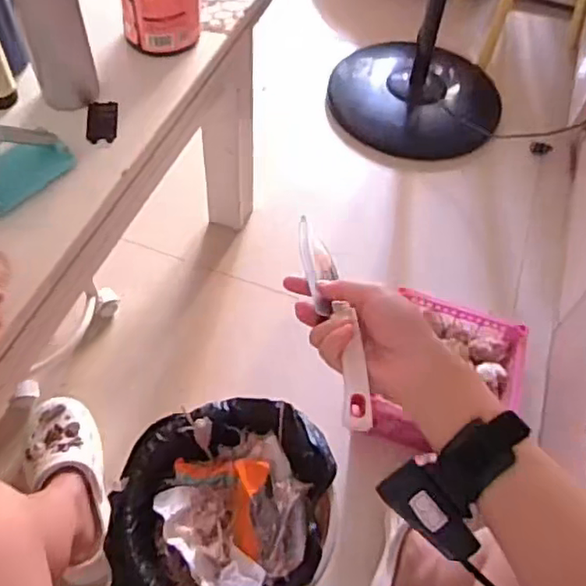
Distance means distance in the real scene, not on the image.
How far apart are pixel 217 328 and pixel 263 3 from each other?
1.780 feet

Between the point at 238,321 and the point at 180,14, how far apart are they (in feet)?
1.812

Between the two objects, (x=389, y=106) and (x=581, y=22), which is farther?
(x=581, y=22)

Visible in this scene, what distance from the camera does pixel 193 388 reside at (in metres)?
1.041

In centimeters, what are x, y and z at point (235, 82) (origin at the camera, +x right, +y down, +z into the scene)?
(-8.9, -32.3, 94.1)

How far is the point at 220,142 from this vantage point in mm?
1025

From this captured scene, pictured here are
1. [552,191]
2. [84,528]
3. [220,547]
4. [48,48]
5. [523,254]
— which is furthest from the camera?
[552,191]

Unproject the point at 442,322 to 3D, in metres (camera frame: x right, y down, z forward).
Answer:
(0.245, 0.047, 1.038)

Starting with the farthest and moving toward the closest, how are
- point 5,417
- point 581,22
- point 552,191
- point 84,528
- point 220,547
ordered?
1. point 581,22
2. point 552,191
3. point 5,417
4. point 84,528
5. point 220,547

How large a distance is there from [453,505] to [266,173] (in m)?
1.043

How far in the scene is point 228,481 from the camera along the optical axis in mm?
738

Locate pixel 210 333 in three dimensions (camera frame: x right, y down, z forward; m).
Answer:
(-0.148, 0.072, 1.108)

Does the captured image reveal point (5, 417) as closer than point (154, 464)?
No

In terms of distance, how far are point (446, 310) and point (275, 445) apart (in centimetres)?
43.8

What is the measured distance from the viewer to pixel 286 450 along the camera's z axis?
2.417 ft

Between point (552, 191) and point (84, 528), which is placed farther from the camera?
point (552, 191)

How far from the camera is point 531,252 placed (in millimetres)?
1262

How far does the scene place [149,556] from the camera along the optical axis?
0.667 metres

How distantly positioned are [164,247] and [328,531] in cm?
67.1

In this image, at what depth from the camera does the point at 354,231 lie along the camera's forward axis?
4.243 ft

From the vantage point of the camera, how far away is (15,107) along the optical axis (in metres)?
0.703

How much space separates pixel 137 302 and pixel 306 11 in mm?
1370

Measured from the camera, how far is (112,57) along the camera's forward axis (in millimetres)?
768
